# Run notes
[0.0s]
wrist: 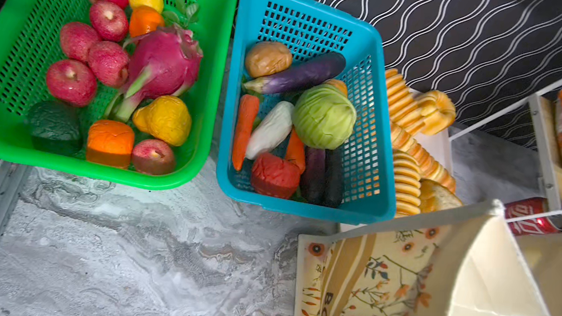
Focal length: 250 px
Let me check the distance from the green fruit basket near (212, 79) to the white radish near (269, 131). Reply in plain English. Around 0.114 m.
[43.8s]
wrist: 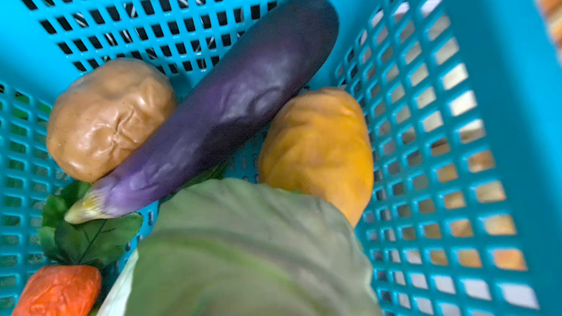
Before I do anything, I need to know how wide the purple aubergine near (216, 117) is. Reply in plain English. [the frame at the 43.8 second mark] Approximately 0.042 m.
